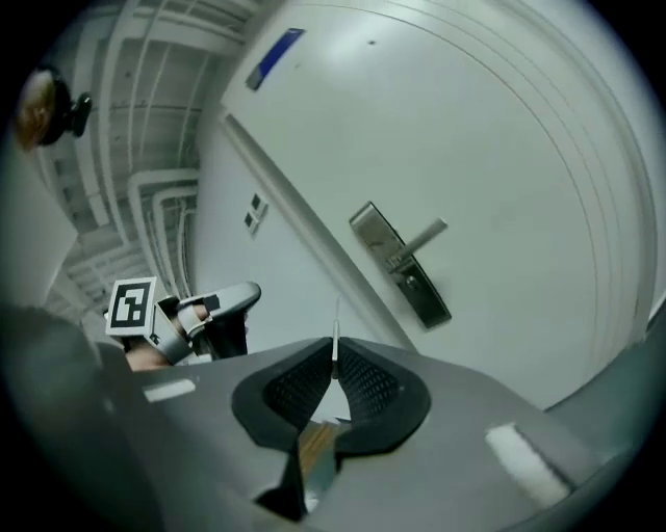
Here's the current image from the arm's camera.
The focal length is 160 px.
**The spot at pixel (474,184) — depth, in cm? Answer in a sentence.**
The depth of the spot at pixel (474,184) is 22.9 centimeters.

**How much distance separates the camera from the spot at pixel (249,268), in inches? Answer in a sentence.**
The range from the camera to the spot at pixel (249,268) is 31.3 inches.

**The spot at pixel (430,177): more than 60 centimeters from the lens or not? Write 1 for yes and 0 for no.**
0

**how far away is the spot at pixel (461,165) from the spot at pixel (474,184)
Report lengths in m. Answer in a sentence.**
The spot at pixel (474,184) and the spot at pixel (461,165) are 0.044 meters apart.

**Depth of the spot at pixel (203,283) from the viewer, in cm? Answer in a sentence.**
Relative to the camera, the spot at pixel (203,283) sits at a depth of 139.9 centimeters.

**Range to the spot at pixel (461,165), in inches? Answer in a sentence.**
The spot at pixel (461,165) appears at a camera distance of 9.0 inches.

